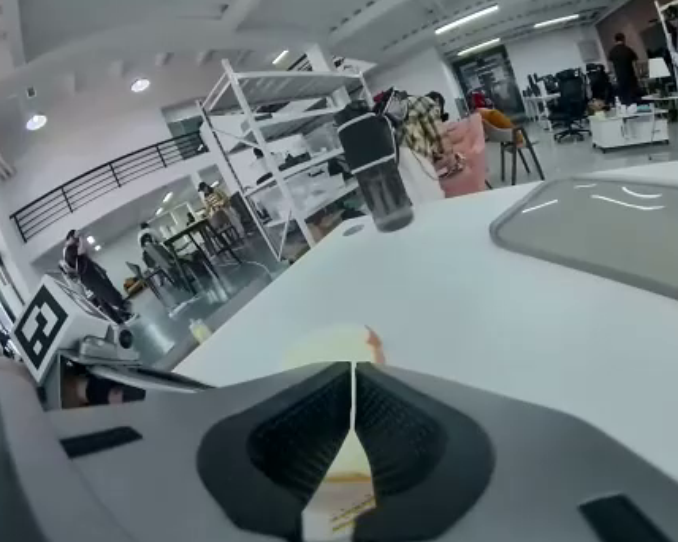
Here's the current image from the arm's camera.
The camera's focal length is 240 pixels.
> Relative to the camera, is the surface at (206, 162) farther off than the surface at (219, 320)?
Yes
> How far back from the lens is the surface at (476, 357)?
0.2 meters
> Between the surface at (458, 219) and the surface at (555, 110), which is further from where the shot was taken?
The surface at (555, 110)
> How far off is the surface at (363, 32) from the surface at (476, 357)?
5.0 meters
